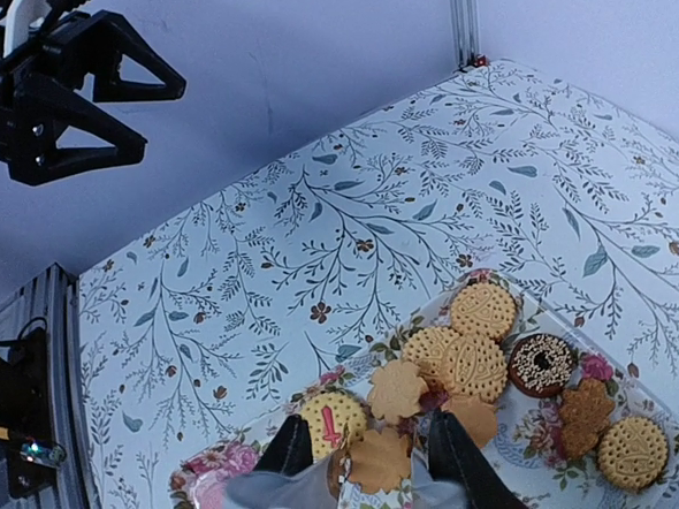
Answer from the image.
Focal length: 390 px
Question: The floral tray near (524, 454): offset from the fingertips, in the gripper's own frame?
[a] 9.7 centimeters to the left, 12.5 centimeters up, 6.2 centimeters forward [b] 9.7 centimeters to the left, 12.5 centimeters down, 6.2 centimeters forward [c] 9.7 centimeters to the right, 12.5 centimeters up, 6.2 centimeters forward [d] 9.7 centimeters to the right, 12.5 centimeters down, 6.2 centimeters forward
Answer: [d]

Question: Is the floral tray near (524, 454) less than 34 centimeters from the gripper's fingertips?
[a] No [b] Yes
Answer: [b]

